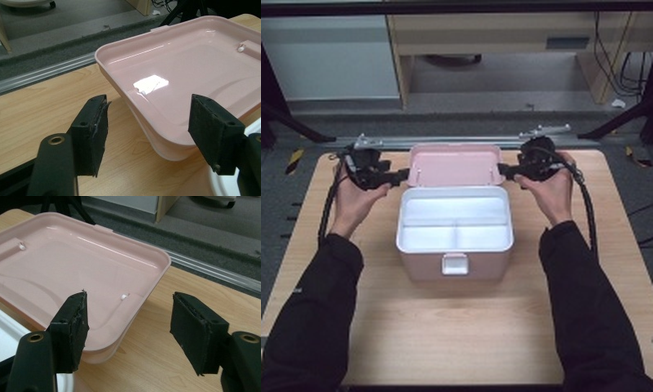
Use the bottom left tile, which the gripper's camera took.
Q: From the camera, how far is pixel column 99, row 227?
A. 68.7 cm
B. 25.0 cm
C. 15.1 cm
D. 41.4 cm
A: B.
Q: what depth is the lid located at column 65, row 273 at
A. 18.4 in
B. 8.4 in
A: B.
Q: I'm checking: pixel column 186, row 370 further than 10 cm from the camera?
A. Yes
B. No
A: A.
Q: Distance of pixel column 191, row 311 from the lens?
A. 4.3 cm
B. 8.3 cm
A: B.
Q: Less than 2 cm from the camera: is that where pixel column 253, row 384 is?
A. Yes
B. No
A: B.
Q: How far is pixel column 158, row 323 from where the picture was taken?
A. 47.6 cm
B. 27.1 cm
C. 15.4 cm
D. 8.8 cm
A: B.
